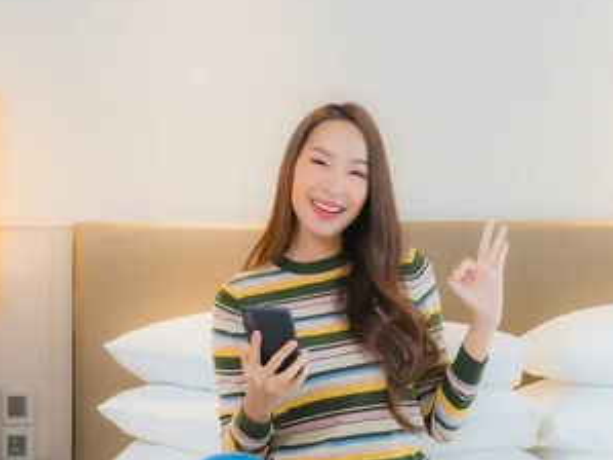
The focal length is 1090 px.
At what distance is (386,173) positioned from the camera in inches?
69.8

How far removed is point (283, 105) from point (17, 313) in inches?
29.3

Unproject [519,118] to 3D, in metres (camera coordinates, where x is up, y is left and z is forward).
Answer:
(0.25, -0.47, 2.43)

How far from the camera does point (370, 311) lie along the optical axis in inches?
68.2

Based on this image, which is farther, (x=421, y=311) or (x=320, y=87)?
(x=320, y=87)

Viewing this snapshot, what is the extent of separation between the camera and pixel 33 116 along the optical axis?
2403 millimetres

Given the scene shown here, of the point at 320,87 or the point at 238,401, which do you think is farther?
the point at 320,87

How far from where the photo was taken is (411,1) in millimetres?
2435

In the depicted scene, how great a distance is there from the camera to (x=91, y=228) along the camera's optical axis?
91.9 inches

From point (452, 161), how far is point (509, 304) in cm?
34

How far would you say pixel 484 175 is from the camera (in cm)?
242

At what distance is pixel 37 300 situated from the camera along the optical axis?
2369 millimetres

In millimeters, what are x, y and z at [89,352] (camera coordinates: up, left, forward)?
(-262, 467, 2309)

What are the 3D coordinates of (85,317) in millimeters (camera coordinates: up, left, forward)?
(-187, 476, 2316)

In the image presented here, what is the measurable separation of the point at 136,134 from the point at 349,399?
97 centimetres

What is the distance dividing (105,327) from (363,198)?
31.7 inches

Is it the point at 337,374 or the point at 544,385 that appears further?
the point at 544,385

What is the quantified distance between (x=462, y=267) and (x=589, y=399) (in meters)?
0.47

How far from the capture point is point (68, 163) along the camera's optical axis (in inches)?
94.5

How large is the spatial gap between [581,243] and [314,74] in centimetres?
69

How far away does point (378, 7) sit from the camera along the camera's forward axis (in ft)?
7.98
